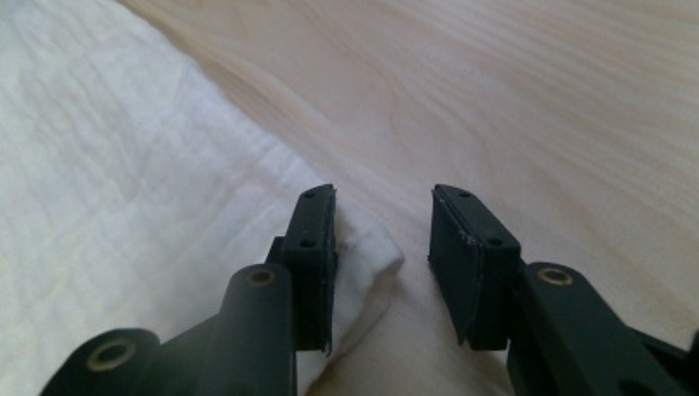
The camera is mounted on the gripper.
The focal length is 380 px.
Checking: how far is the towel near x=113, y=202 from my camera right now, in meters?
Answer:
0.124 meters.
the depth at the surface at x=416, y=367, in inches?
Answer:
3.9 inches.
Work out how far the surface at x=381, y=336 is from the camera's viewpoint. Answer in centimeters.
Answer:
10.4 centimeters.
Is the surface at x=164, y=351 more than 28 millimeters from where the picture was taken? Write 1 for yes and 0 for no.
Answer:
1
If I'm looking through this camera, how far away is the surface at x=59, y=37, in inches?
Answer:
7.3 inches.
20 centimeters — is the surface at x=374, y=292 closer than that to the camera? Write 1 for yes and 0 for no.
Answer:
1
